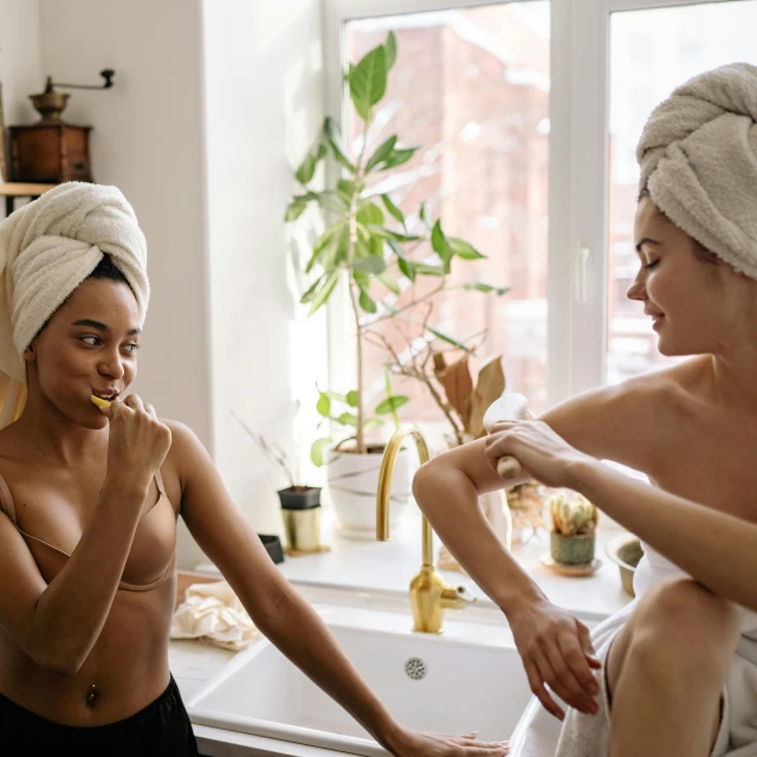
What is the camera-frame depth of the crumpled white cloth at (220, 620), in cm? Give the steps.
Opposite edges: (170, 632), (259, 631)
Real size parallel to the image plane ≈ 15.9 cm
Size in pixels = √((259 − 170)² + (632 − 631)²) = 89 px
Focal length ≈ 990 px
Distance from the camera = focal length × real size ÷ size in pixels = 990 × 15.9 ÷ 89 = 176.9 cm
